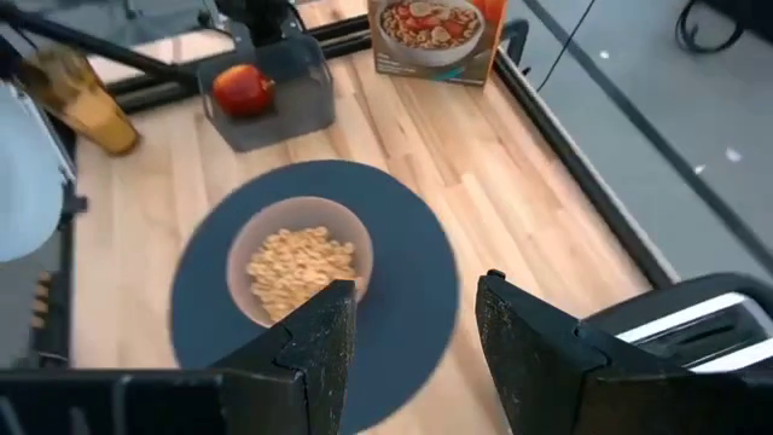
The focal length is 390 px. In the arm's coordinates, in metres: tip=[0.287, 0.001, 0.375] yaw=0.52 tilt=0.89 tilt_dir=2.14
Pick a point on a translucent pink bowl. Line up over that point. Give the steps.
Translucent pink bowl: at (296, 213)
Where the gripper would land: (411, 408)
Error right in the picture ≈ -0.144 m
Error up in the picture ≈ 0.226 m
Picture right, in the arm's axes = (cos(yaw), sin(yaw)) = (cos(0.52), sin(0.52)) = (0.868, 0.497)
Picture up, in the arm's axes = (-sin(yaw), cos(yaw)) = (-0.497, 0.868)
Move = error right × picture right + error up × picture up = -0.144 × (0.868, 0.497) + 0.226 × (-0.497, 0.868) = (-0.237, 0.125) m
Goal = tip + move = (0.287, 0.001) + (-0.237, 0.125) = (0.050, 0.126) m
Distance to move = √((-0.237)² + 0.125²) = 0.268 m
Lined up to begin with (within 0.02 m)? 0.268 ≥ 0.02, so no
